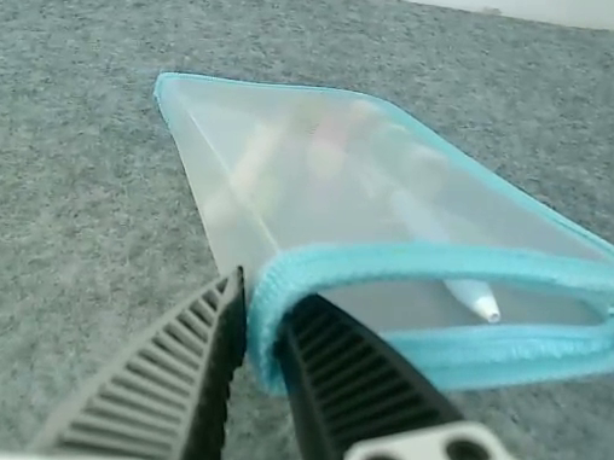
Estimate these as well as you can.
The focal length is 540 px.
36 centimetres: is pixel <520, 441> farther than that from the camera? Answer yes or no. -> no
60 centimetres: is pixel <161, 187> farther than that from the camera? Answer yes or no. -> no
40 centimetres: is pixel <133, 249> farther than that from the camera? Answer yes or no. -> no
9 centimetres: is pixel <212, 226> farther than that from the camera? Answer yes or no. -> yes
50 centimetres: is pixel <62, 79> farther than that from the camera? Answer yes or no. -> no
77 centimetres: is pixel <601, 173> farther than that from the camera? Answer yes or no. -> no
